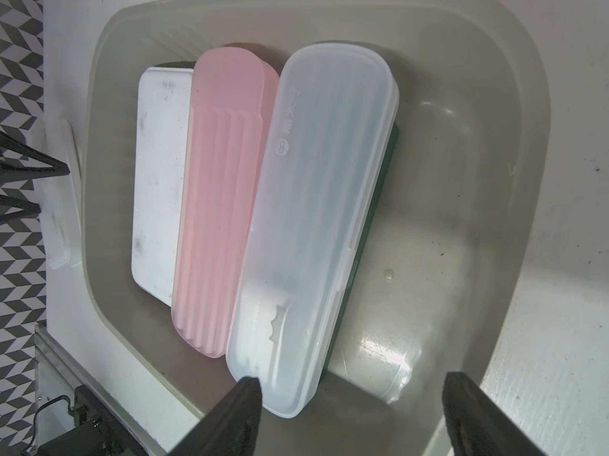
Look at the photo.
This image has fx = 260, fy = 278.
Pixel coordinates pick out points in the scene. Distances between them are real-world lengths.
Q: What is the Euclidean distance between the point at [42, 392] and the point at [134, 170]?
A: 54.5 centimetres
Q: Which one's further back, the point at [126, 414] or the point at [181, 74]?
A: The point at [126, 414]
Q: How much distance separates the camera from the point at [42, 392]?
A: 52.9 centimetres
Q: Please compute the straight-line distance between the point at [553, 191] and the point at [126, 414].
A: 52.3 centimetres
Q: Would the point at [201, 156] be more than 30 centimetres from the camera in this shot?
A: No
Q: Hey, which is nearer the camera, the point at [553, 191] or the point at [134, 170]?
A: The point at [553, 191]
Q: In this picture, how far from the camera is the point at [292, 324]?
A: 16.1 centimetres
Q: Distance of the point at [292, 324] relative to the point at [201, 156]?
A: 13.5 centimetres
